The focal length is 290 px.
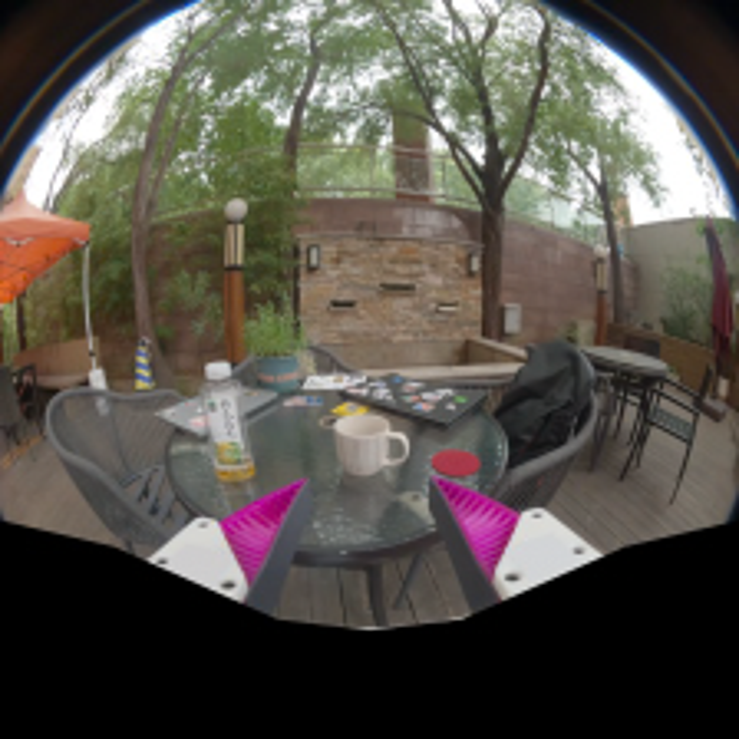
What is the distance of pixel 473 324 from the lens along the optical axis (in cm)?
413.8

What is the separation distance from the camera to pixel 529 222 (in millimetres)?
3824

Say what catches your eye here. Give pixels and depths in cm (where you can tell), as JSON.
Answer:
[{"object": "round glass table", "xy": [331, 489]}, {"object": "stone fireplace wall", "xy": [397, 282], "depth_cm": 371.1}, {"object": "small red cup", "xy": [456, 466], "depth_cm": 47.3}, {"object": "orange umbrella", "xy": [34, 239]}, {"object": "black backpack", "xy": [546, 404]}, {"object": "white mug", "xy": [371, 443], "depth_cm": 42.9}]

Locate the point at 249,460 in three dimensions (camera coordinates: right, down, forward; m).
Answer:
(-0.203, 0.153, 0.431)

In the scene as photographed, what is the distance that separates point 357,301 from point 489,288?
1965mm

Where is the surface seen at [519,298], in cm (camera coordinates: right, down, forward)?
(241.9, -113.2, 417.0)

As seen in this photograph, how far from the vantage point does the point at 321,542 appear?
0.989ft

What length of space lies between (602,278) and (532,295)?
64.85 inches

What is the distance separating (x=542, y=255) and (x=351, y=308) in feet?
11.291

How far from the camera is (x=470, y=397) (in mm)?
759

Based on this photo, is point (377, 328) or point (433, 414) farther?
point (377, 328)

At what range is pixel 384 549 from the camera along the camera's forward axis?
293 mm

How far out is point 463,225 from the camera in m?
3.691

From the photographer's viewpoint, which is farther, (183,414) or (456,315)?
(456,315)

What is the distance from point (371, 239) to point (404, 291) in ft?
2.741

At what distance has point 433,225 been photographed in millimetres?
3604

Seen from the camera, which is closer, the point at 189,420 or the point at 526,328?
the point at 189,420

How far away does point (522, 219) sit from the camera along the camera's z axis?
3.791 meters
